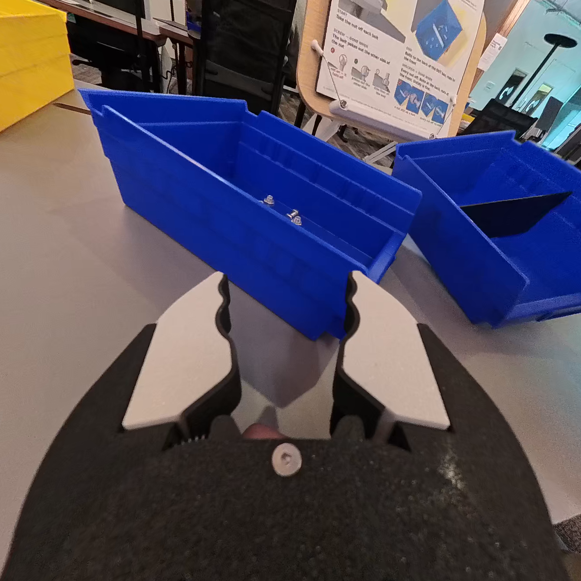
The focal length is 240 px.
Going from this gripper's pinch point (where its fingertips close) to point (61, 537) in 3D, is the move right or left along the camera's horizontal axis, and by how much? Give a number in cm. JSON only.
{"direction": "left", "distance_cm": 3.9}

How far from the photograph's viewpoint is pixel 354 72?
15.42 inches

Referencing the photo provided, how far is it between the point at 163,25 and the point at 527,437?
2640 millimetres

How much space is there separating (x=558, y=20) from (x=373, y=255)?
7.663m

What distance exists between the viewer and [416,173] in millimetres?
328

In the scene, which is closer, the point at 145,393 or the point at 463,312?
the point at 145,393

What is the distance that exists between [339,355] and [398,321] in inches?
1.16

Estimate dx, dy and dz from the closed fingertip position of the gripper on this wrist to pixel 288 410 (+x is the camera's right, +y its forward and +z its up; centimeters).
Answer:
(0.0, 3.2, -9.6)

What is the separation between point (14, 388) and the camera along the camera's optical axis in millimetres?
140

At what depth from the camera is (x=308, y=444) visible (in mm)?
52

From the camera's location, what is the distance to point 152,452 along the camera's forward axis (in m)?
0.054

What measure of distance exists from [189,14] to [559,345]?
2.670 m

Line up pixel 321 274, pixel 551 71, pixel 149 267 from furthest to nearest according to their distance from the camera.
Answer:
1. pixel 551 71
2. pixel 149 267
3. pixel 321 274

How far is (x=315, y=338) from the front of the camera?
0.216 meters

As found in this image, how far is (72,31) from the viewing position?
1.634 m

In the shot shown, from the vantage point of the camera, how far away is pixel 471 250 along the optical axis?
0.923 feet

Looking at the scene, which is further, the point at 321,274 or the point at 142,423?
the point at 321,274

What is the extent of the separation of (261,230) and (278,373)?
11.1 centimetres

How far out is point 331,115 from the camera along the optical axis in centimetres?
40.8

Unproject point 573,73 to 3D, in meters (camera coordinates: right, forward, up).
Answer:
(5.509, 4.738, 4.226)

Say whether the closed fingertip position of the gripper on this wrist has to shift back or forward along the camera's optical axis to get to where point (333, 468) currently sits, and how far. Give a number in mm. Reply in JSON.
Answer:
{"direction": "back", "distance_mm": 96}

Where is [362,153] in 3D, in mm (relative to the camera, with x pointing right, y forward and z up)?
(1130, 3815, 2138)

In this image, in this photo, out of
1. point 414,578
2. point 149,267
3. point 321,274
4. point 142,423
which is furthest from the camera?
point 149,267

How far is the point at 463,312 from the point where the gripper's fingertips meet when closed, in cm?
29.2

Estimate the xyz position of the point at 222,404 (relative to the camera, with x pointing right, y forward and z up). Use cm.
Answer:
(-2.0, 7.0, -3.3)

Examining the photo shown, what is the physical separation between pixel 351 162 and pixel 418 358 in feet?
0.984

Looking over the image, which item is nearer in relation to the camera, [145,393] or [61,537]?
[61,537]
